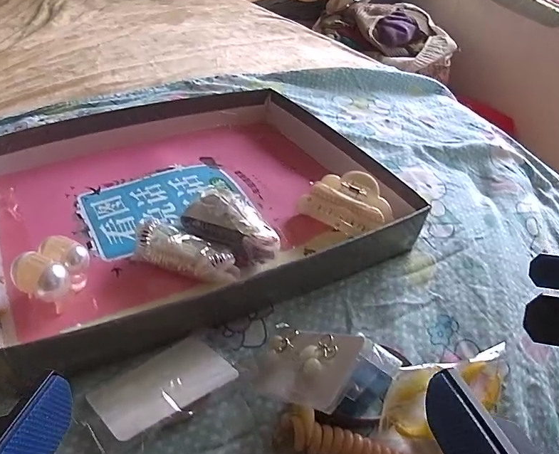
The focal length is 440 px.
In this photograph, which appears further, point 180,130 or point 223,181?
point 180,130

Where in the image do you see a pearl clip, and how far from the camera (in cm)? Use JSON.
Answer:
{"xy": [51, 269], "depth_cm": 21.7}

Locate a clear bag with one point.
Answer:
(162, 393)

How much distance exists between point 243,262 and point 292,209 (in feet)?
0.28

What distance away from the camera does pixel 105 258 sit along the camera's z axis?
269 millimetres

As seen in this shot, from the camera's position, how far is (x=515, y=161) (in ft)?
1.63

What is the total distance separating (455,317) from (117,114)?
0.33 meters

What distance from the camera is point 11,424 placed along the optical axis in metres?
0.07

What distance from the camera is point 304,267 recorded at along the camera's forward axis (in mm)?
256

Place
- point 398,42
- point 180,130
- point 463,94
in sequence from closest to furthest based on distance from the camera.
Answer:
1. point 180,130
2. point 398,42
3. point 463,94

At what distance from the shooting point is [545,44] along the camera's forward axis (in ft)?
4.54

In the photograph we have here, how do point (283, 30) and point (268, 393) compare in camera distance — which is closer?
point (268, 393)

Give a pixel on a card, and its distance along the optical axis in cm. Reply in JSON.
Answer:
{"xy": [307, 358], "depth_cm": 20.3}

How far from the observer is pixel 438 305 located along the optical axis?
0.984 ft

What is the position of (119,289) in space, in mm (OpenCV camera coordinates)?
(-97, 38, 253)

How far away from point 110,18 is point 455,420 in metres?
0.89

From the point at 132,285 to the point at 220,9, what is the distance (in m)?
0.82

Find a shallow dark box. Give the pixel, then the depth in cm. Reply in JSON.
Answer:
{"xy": [218, 294], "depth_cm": 22.2}

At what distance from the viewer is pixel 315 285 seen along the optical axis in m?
0.28

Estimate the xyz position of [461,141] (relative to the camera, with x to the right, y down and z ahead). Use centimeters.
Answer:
(22.8, -10.9, 51.1)

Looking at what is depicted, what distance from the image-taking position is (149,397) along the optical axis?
18.7cm
